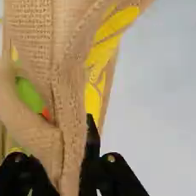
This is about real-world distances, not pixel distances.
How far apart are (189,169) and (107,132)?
0.388 metres

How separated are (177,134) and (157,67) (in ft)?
0.998

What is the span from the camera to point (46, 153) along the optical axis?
126 mm

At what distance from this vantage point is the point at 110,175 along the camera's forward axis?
0.413 feet

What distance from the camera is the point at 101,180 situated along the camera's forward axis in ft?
0.419

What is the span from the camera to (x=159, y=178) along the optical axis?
957mm

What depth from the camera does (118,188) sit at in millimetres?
119

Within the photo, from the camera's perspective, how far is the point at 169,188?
0.968 metres

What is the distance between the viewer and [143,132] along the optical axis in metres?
0.936

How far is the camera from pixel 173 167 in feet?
3.177

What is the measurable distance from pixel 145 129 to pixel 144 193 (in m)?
0.844

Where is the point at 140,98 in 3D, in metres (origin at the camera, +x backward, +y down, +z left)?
(-0.927, -0.003, -0.179)

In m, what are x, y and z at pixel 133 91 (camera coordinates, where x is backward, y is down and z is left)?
(-0.918, -0.032, -0.147)

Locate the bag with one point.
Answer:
(48, 15)

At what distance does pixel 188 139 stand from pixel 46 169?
96.1 cm
